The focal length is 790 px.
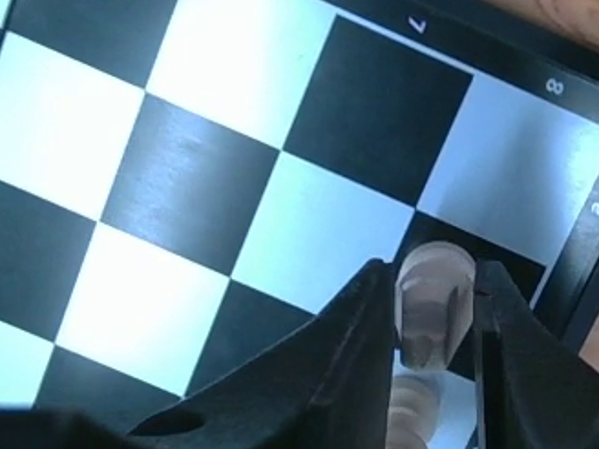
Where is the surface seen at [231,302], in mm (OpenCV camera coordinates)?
(-14, 17, 184)

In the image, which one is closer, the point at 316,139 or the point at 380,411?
the point at 380,411

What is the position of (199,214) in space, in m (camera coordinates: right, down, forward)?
(-0.021, -0.002, 0.180)

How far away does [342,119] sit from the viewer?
16.8 cm

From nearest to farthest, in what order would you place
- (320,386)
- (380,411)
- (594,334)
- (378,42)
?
1. (320,386)
2. (380,411)
3. (378,42)
4. (594,334)

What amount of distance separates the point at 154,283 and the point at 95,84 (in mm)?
45

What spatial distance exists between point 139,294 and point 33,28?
62 mm

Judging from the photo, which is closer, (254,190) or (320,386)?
(320,386)

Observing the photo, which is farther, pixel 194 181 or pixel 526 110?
pixel 194 181

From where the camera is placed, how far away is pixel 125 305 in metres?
0.190

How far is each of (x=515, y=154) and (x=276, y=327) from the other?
6.6 cm

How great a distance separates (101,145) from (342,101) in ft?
0.176

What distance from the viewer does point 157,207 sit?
182 mm

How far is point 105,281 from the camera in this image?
189 mm

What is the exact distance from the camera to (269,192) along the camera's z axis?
0.176 m

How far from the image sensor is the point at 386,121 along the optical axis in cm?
16.6

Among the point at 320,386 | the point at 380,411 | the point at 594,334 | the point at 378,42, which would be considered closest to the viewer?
the point at 320,386

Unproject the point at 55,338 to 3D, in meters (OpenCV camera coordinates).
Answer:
(-0.054, 0.025, 0.195)

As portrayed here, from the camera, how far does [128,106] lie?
17.8 centimetres

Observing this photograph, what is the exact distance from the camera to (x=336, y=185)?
172mm

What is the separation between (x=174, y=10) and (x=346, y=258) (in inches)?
2.51

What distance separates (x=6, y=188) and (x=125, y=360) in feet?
0.151

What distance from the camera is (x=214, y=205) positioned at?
17.9 cm
